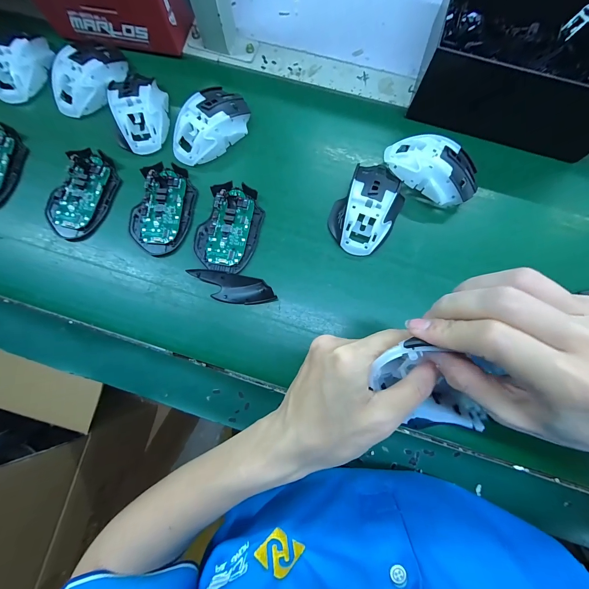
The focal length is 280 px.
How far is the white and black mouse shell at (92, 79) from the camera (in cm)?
36.4
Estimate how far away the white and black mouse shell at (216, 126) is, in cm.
35.1
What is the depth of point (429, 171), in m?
0.312
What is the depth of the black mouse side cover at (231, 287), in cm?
31.7
